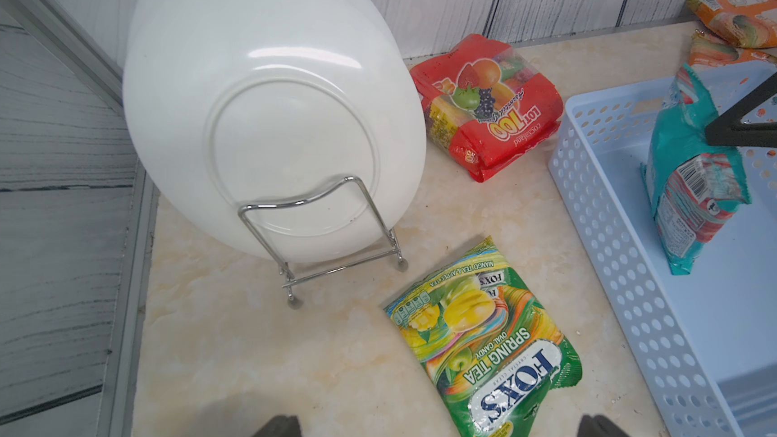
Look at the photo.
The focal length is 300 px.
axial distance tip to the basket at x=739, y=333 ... 17 cm
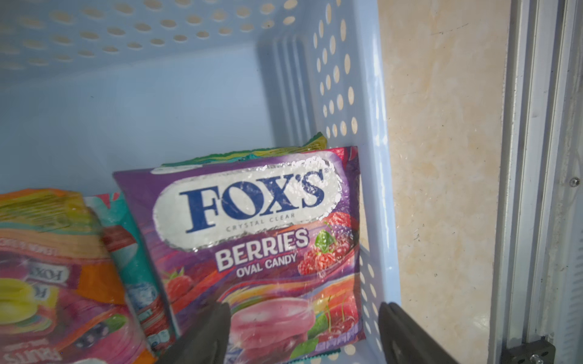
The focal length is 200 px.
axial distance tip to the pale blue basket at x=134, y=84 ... 10 cm
